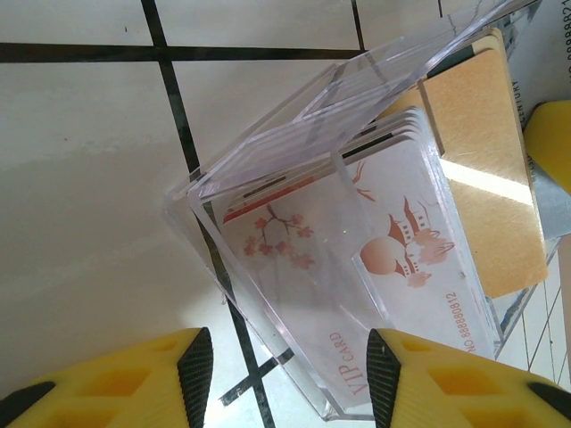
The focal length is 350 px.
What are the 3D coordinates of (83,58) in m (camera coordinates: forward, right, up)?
(0.079, -0.046, 0.036)

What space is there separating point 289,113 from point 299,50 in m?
0.03

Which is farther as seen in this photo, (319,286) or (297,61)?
(297,61)

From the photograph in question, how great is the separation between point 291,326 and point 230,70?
0.08 meters

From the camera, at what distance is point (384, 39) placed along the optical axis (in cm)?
17.1

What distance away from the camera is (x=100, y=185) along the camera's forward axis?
0.08 m

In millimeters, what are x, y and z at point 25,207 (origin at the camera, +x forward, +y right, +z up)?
(71, -53, 2)

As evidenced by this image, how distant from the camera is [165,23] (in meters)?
0.09

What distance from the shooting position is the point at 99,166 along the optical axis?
81mm

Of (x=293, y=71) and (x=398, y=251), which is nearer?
(x=398, y=251)

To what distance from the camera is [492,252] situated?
0.325 ft

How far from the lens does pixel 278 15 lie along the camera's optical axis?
0.12m

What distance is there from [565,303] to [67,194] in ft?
2.03

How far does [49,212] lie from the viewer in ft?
0.24

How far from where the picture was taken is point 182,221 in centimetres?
9.5

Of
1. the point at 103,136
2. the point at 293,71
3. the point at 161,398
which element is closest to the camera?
the point at 161,398

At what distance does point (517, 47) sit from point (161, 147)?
9.8 cm

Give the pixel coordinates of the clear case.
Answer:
(268, 160)
